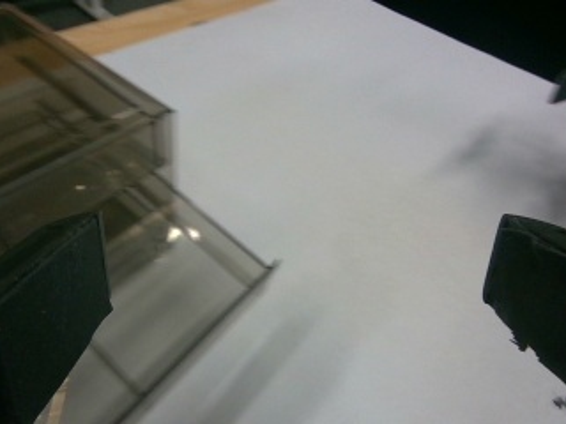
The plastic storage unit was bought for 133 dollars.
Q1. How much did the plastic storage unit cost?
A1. 133 dollars

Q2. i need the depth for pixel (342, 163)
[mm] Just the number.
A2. 332

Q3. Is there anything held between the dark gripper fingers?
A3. No, the fingers are spread apart with nothing held between them.

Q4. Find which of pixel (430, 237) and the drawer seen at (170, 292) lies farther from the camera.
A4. pixel (430, 237)

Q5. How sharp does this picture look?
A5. It is rather blurry, as if the camera was moving.

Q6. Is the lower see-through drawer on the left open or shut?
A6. It looks open, sticking out from under the part above it.

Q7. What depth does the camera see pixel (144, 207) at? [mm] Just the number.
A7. 228

